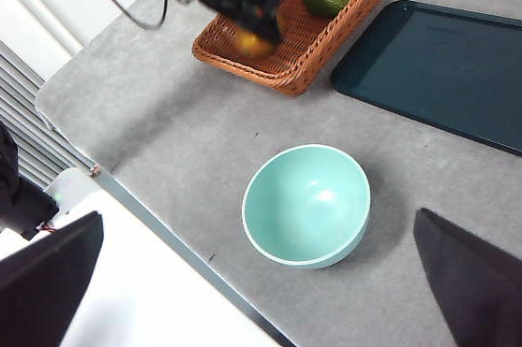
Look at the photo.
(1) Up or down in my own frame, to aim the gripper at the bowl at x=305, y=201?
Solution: It's down.
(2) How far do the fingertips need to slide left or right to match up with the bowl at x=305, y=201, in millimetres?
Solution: 48 millimetres to the right, roughly.
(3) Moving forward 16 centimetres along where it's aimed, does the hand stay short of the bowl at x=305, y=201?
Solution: Yes
